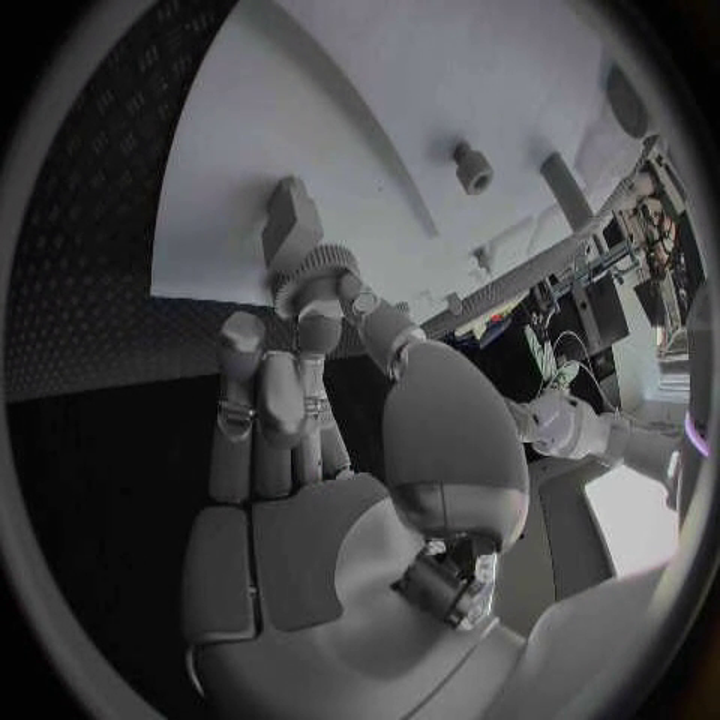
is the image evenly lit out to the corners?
No, the corners are black from heavy fisheye vignetting and the overall image is rather dim.
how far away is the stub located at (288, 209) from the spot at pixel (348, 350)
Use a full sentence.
A string stretched from the spot at pixel (348, 350) to the stub located at (288, 209) would measure 280 mm.
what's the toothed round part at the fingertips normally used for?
It looks like a gear, which is normally used to transmit rotation by meshing with other gears.
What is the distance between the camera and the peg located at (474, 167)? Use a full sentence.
From the lens, the peg located at (474, 167) is about 52 mm away.
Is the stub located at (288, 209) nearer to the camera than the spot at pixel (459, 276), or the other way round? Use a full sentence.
In this photo, of the spot at pixel (459, 276) and the stub located at (288, 209), the one closer to the camera is the stub located at (288, 209).
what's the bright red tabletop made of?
The tabletop isn't red, it's pale grey-white.
